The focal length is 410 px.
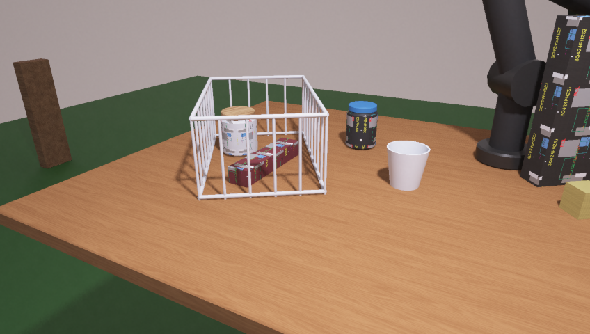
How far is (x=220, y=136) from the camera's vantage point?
727 millimetres

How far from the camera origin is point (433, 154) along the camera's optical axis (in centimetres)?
98.5

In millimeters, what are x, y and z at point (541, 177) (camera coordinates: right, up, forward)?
(488, -21, 810)

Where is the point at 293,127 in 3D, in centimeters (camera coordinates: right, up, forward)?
(-0.5, 11.4, 118.8)

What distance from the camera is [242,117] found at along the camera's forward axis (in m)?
0.716

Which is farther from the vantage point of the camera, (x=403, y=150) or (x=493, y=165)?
(x=493, y=165)

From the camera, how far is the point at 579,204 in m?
0.694

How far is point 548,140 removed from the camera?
0.780 metres

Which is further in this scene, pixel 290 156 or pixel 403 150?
pixel 290 156

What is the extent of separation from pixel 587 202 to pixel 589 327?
0.951ft

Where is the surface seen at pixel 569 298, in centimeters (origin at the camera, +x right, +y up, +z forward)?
(35.0, -16.7, 52.2)

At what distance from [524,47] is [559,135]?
187 millimetres

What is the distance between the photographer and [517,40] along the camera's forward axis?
0.811 m

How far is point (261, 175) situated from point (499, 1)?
1.893 feet

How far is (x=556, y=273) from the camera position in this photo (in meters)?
0.568

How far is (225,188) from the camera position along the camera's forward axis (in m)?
0.768

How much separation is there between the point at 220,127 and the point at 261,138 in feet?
1.246

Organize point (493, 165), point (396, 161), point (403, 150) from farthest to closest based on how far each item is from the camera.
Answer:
point (493, 165), point (403, 150), point (396, 161)

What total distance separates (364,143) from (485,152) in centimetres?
27.1

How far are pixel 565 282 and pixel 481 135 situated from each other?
0.635 metres

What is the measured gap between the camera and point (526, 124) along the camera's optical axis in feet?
2.898

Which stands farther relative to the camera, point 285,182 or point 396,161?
point 285,182

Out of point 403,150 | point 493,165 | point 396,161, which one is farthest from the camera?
point 493,165
